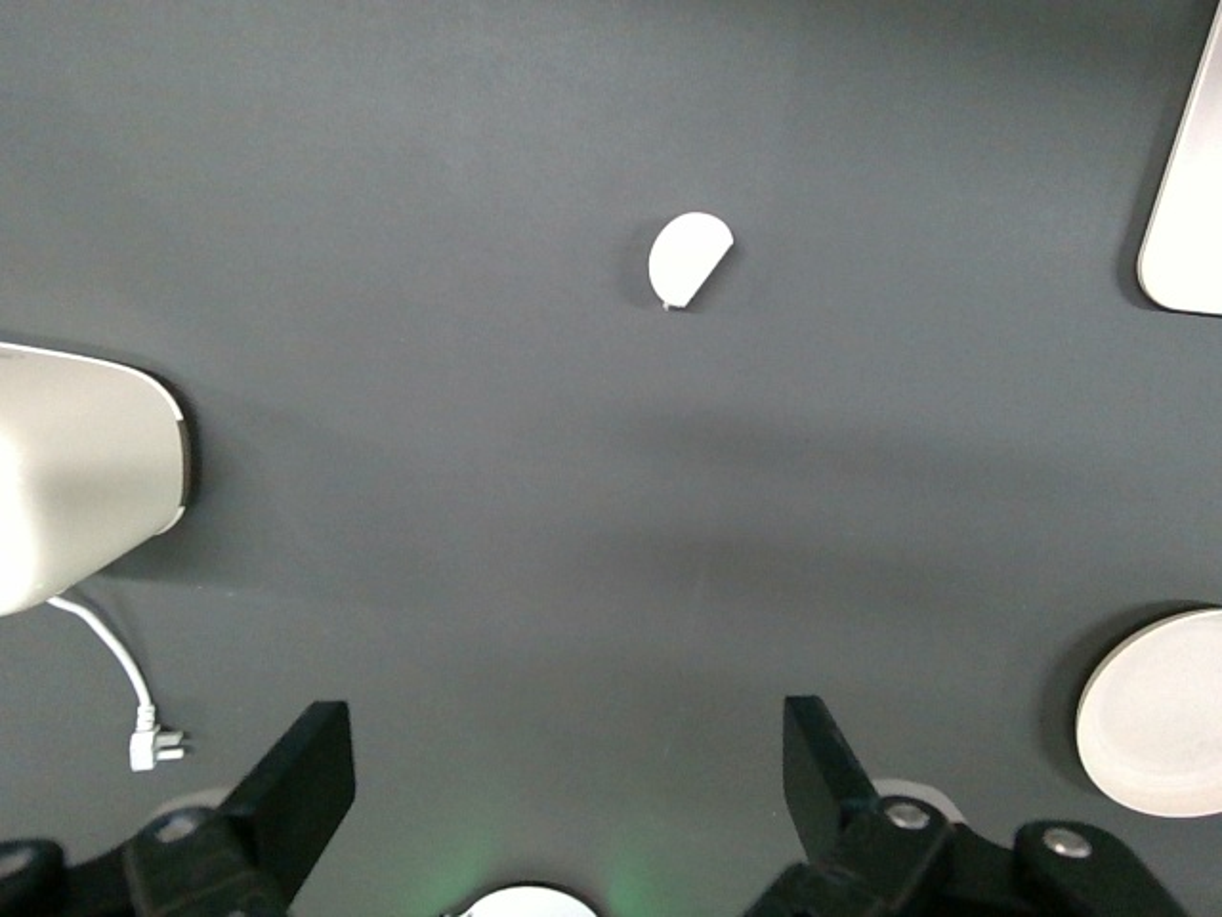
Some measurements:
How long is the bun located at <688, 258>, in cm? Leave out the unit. 6.5
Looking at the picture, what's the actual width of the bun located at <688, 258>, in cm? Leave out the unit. 4.5
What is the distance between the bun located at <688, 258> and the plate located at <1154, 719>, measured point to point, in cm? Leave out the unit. 54.0
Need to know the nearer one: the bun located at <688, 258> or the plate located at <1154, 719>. bun
